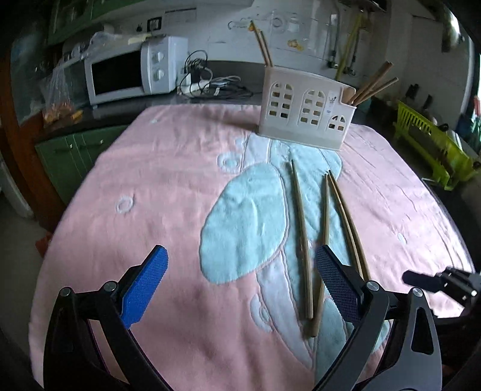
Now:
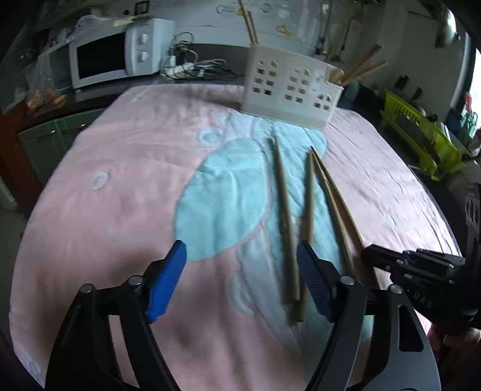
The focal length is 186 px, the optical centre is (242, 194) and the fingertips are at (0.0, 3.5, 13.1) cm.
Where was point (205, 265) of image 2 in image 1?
[229, 288]
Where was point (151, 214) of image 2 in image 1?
[177, 240]
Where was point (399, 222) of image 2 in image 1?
[410, 239]
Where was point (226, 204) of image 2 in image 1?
[248, 231]
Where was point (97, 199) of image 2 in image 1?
[124, 223]
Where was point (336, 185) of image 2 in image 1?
[351, 208]
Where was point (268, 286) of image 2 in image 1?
[285, 305]
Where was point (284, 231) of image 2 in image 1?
[300, 255]
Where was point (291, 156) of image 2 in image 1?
[308, 180]
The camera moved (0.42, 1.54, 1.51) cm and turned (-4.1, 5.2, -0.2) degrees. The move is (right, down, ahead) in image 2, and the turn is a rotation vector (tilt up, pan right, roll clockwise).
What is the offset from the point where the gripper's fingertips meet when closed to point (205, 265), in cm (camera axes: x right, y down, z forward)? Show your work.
In image 1: (229, 288)
Lens distortion: small
With the camera's turn undone = (229, 288) rotated by (4.1, -5.2, 0.2) degrees = (212, 273)
Shift in y = 273 - 265 = 8 px, too small to triangulate
Depth by eye: about 14.2 cm
Right of the camera: about -3.0 cm
Down from the camera: about 5.8 cm
From the fingertips = (right, down, depth) - fingertips = (-3.0, 5.8, 14.2) - (0.0, 3.5, 13.1) = (-3.0, 2.3, 1.1) cm
Between the fingers? no
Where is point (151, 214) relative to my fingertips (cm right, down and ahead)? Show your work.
In image 1: (177, 240)
Lens distortion: too large to triangulate
Depth by eye: about 16.2 cm
Right of the camera: about -8.7 cm
Down from the camera: about 2.0 cm
From the fingertips = (right, down, depth) - fingertips = (-8.7, 2.0, 16.2) - (0.0, 3.5, 13.1) = (-8.7, -1.5, 3.1) cm
Between the fingers? no
